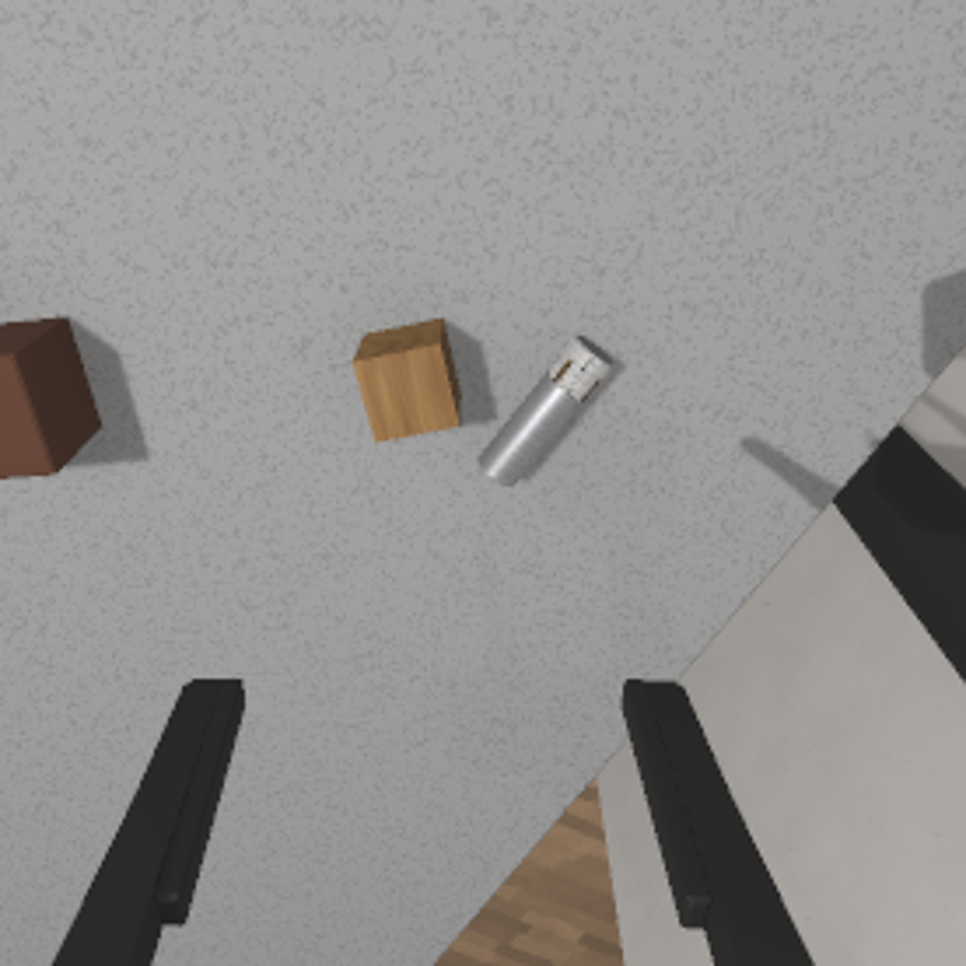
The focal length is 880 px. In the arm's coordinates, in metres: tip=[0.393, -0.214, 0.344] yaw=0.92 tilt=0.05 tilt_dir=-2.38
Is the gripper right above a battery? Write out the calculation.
Battery: at (547, 411)
Going straight down, the gripper lands at: (469, 215)
Gap right in the picture ≈ 0.035 m
Gap up in the picture ≈ -0.075 m
Picture right, in the arm's axes = (cos(yaw), sin(yaw)) = (cos(0.92), sin(0.92)) = (0.606, 0.796)
Picture up, in the arm's axes = (-sin(yaw), cos(yaw)) = (-0.796, 0.606)
Move = gap right · picture right + gap up · picture up = 0.035 · (0.606, 0.796) + (-0.075) · (-0.796, 0.606) = (0.081, -0.018) m
Target = tip + move = (0.393, -0.214) + (0.081, -0.018) = (0.474, -0.232) m
Length of the move = √(0.081² + (-0.018)²) = 0.083 m
Lined up (within 0.02 m)? 0.083 ≥ 0.02, so no
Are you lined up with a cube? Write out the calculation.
Cube: at (407, 379)
Going straight down, the gripper lands at: (469, 215)
Gap right in the picture ≈ -0.023 m
Gap up in the picture ≈ -0.057 m
Picture right, in the arm's axes = (cos(yaw), sin(yaw)) = (cos(0.92), sin(0.92)) = (0.606, 0.796)
Picture up, in the arm's axes = (-sin(yaw), cos(yaw)) = (-0.796, 0.606)
Move = gap right · picture right + gap up · picture up = -0.023 · (0.606, 0.796) + (-0.057) · (-0.796, 0.606) = (0.031, -0.053) m
Target = tip + move = (0.393, -0.214) + (0.031, -0.053) = (0.424, -0.267) m
Length of the move = √(0.031² + (-0.053)²) = 0.061 m
Lined up (within 0.02 m)? 0.061 ≥ 0.02, so no
